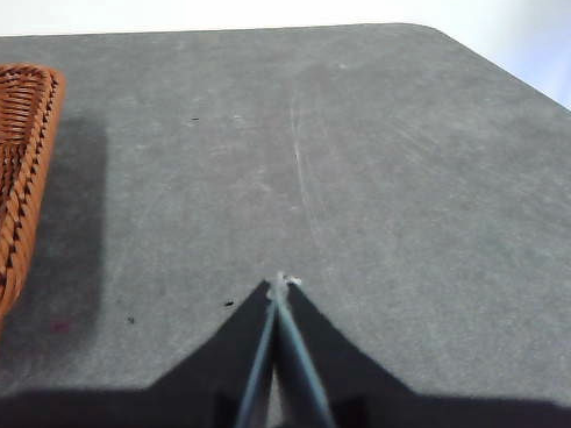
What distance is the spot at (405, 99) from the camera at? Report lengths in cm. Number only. 55.9
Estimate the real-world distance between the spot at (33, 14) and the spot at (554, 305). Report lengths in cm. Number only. 66.2
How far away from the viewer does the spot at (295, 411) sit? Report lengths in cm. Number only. 10.1
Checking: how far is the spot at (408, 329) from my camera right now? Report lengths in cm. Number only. 29.4
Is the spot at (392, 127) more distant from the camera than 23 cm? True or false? True
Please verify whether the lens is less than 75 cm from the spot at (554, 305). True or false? True
